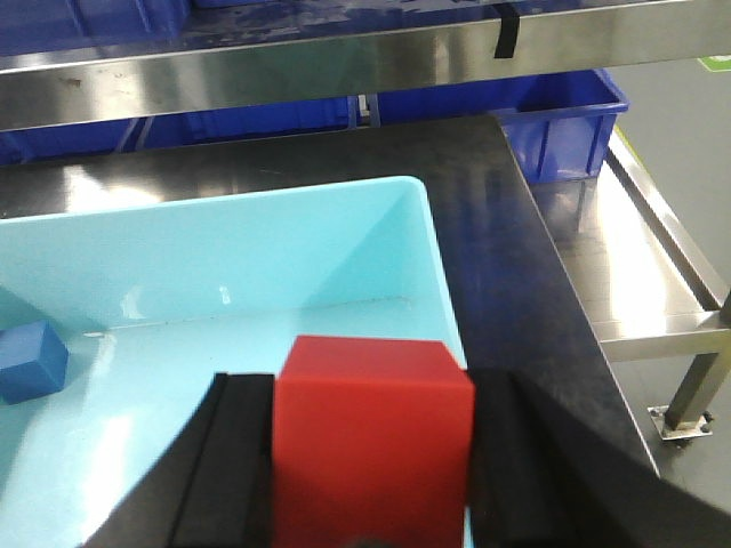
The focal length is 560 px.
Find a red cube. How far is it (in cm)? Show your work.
Location: (374, 411)
Edges: (273, 441), (470, 441)
Span in the image = 470 - 273 = 197 px
True span ~ 3.3 cm
Depth = focal length * true span / span in the image = 560 * 3.3 / 197 = 9.4 cm
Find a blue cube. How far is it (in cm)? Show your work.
Location: (34, 356)
Edges: (34, 322), (34, 397)
Span in the image = 397 - 322 = 75 px
True span ~ 4.8 cm
Depth = focal length * true span / span in the image = 560 * 4.8 / 75 = 35.8 cm
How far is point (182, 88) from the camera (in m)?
0.536
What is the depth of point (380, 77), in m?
0.541
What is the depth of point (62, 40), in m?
0.563
